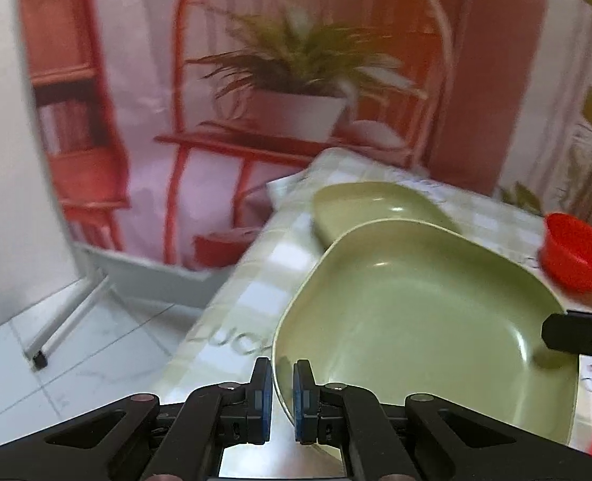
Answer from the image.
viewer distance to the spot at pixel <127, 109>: 60.7 cm
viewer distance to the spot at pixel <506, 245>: 42.9 cm
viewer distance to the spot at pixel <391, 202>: 44.7 cm
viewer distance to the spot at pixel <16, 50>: 61.8 cm
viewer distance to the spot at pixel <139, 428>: 7.3 cm
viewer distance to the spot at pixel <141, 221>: 72.8 cm
